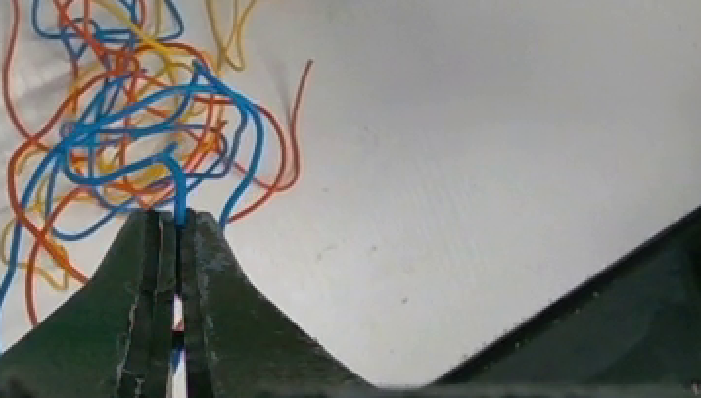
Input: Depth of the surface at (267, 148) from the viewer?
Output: about 0.365 m
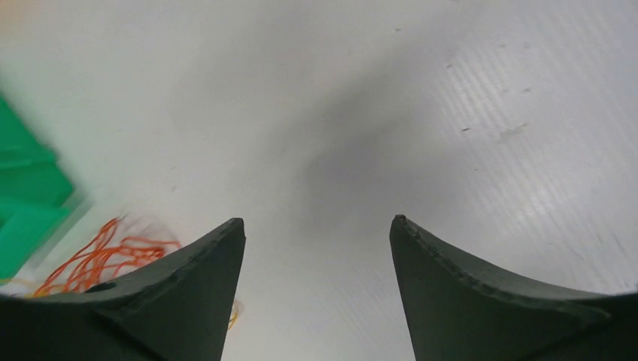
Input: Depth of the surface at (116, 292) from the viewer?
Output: about 0.066 m
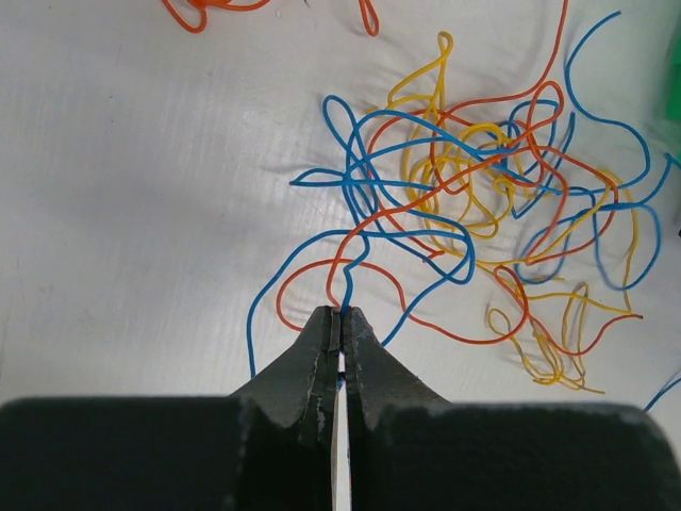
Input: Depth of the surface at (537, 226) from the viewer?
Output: about 0.256 m
